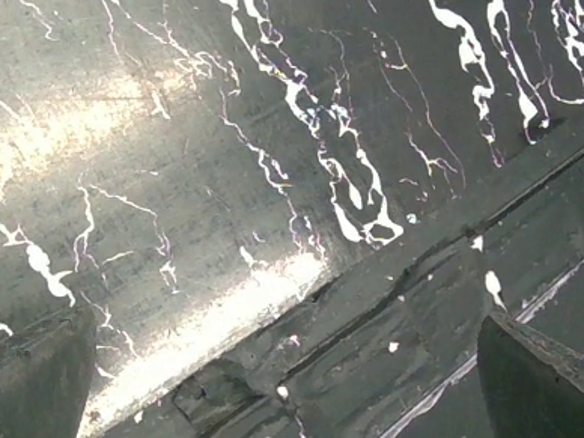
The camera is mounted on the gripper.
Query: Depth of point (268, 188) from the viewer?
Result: Point (268, 188) has a depth from the camera of 37.1 cm.
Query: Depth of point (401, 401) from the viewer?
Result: Point (401, 401) has a depth from the camera of 39.2 cm.
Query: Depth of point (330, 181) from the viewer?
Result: Point (330, 181) has a depth from the camera of 38.9 cm.
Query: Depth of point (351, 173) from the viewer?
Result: Point (351, 173) has a depth from the camera of 39.6 cm.
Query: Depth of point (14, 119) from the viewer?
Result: Point (14, 119) has a depth from the camera of 31.6 cm.
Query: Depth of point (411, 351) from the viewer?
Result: Point (411, 351) has a depth from the camera of 40.2 cm.
